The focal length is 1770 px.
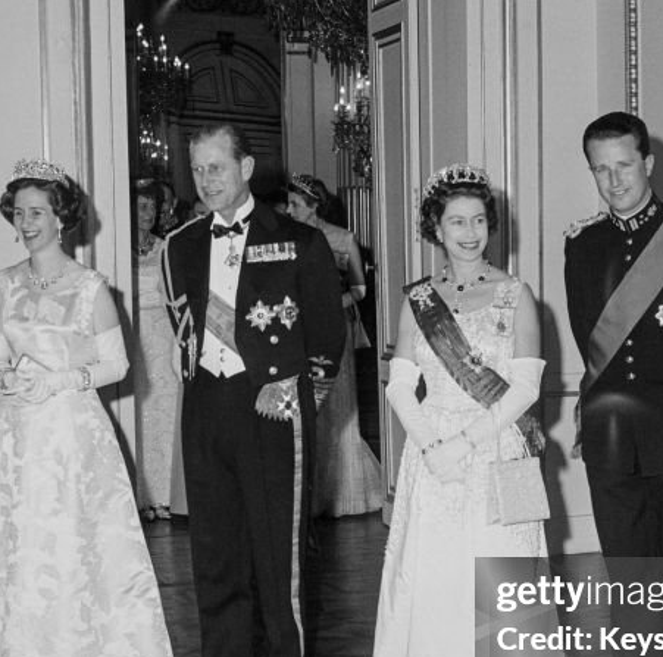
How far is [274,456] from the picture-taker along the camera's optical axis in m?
3.96

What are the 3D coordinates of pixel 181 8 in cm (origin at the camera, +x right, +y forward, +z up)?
(-108, 1282, 231)

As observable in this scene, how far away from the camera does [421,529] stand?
3773mm

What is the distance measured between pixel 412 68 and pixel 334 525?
70.9 inches

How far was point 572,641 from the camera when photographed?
504 cm

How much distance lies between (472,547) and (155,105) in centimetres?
905

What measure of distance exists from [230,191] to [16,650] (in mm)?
1178

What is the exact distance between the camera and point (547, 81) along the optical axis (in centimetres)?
618

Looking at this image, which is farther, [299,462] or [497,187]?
[497,187]

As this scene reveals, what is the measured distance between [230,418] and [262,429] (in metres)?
0.08

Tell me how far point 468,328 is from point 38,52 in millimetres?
2421

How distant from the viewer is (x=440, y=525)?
3.75 m

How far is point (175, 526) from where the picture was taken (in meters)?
6.96

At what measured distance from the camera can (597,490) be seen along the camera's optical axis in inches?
152

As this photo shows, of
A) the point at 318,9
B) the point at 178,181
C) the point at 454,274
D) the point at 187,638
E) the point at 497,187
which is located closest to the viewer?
the point at 454,274

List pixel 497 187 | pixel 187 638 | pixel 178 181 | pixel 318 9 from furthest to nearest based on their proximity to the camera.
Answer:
pixel 178 181
pixel 318 9
pixel 497 187
pixel 187 638

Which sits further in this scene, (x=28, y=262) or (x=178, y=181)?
(x=178, y=181)

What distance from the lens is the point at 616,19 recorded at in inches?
238

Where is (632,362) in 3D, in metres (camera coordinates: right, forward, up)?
(0.65, 3.78, -0.07)

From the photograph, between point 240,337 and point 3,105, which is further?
point 3,105

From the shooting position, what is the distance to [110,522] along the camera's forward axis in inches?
162

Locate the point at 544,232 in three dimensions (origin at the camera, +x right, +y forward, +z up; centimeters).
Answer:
(75, 621, 33)

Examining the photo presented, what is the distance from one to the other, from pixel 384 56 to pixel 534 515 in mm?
3490
